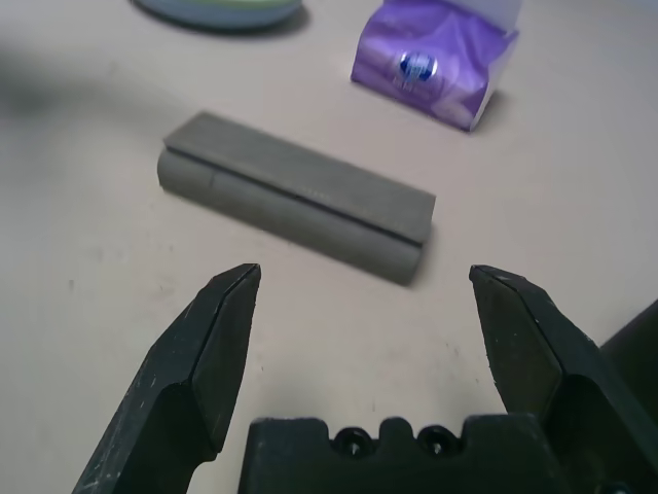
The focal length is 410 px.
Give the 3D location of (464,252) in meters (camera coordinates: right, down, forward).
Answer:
(0.082, 0.004, 0.241)

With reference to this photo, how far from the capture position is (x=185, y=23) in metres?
0.381

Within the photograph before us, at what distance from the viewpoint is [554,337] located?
84 millimetres

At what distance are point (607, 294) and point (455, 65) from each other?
0.638 feet

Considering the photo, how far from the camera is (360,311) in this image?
0.656ft

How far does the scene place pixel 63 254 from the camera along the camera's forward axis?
0.190 metres

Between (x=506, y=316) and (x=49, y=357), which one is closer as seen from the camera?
(x=506, y=316)

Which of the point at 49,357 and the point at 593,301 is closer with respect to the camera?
the point at 49,357

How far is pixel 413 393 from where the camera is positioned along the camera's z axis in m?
0.176

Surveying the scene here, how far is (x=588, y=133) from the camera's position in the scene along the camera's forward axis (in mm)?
378

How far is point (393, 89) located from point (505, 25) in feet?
0.311

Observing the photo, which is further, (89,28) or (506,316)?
(89,28)

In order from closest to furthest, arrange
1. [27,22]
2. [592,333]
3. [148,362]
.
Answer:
[148,362], [592,333], [27,22]

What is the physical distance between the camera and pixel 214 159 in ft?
0.702

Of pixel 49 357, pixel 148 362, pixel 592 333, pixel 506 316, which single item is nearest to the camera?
pixel 148 362

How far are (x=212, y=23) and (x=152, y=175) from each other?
209 millimetres

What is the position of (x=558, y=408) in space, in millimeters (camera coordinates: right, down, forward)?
(46, 32, 79)

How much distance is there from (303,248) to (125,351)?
0.099m

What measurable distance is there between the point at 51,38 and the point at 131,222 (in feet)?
0.732

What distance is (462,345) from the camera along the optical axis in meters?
0.197

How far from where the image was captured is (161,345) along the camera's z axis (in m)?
0.083

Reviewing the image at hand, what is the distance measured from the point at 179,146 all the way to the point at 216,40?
20.7 cm

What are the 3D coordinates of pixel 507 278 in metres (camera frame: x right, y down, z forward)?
(0.047, 0.009, 0.105)
